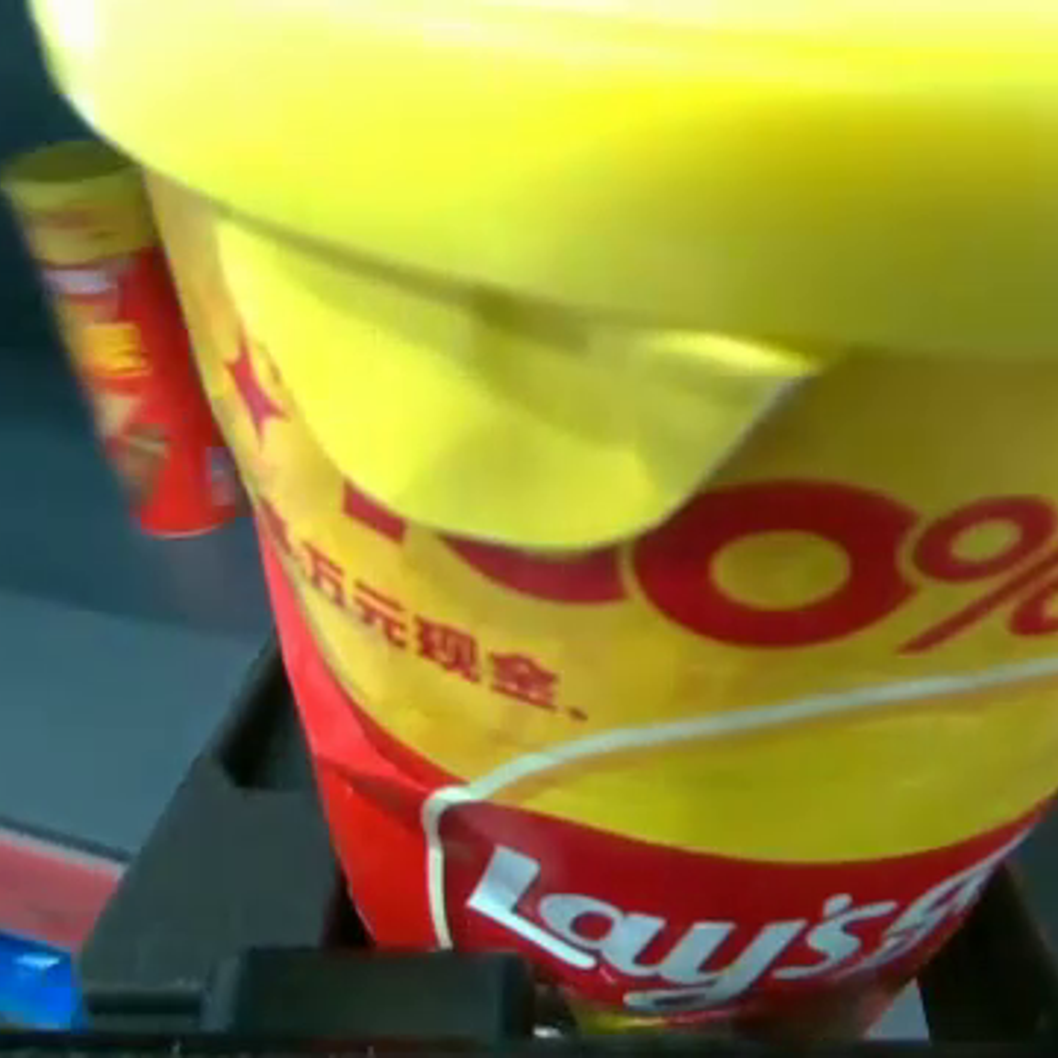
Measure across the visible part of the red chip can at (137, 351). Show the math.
True size ≈ 19.9 cm
Edges: (57, 144), (207, 530)
Size in the image = √((207 - 57)² + (530 - 144)²) = 414 px
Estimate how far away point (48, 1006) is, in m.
0.61
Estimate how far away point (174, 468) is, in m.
0.49
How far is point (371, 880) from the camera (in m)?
0.07
